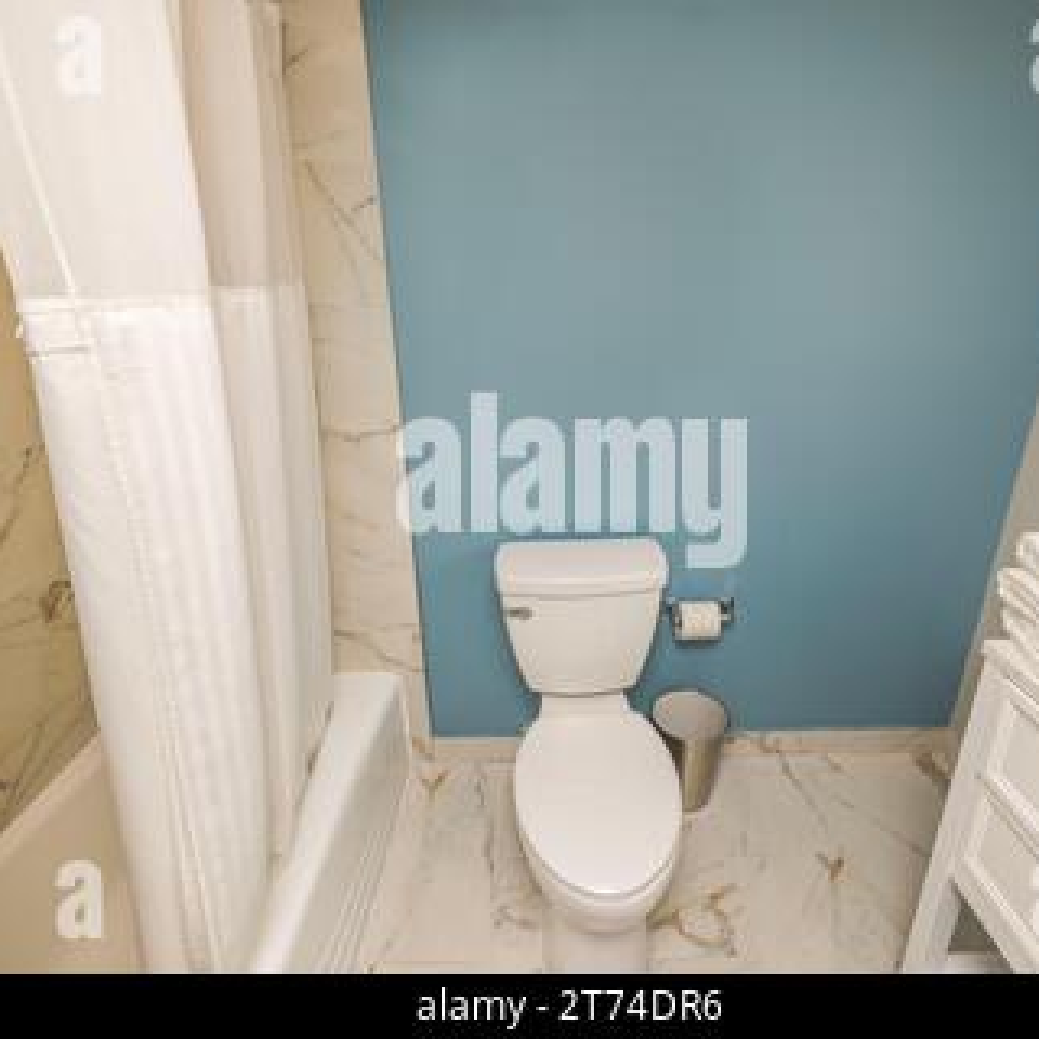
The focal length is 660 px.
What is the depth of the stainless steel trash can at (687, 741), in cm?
166.8
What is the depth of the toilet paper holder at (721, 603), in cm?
164.6
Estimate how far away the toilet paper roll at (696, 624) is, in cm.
159.3
